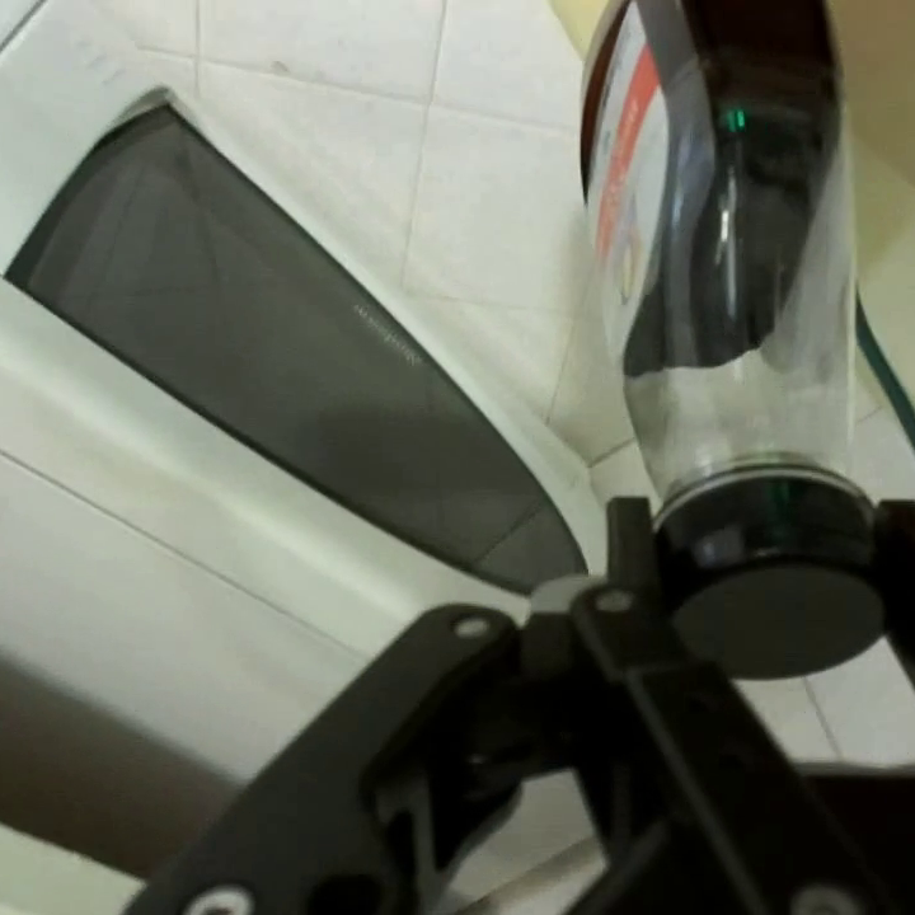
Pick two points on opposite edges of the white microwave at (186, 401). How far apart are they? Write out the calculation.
Real size ≈ 26.5 cm
Edge pixels: (186, 99), (186, 752)
Size in pixels = 752 - 99 = 653 px
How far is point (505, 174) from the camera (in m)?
0.501
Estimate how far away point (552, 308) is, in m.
0.561
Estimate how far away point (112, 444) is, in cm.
27.3
